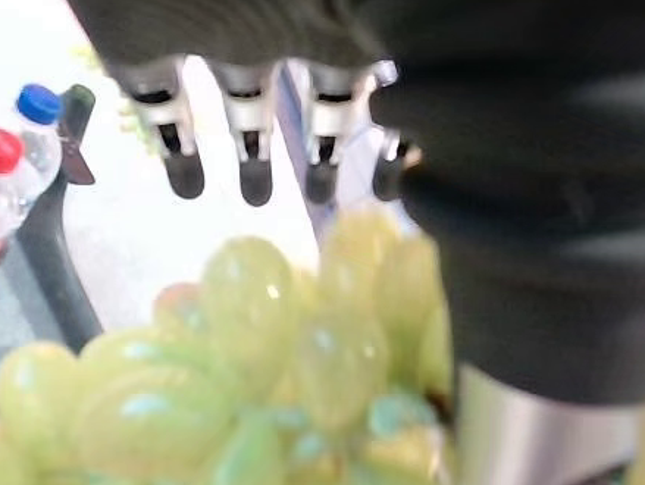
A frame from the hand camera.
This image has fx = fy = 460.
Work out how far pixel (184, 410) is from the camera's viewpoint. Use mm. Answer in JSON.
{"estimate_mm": 95}
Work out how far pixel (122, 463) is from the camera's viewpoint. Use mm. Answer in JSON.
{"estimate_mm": 92}
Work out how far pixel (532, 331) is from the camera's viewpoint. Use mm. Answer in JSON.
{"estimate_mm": 65}
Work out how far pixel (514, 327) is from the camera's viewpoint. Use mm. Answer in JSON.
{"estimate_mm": 66}
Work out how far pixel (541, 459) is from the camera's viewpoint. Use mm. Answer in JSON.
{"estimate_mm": 71}
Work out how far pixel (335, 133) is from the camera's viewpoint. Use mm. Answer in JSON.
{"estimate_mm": 160}
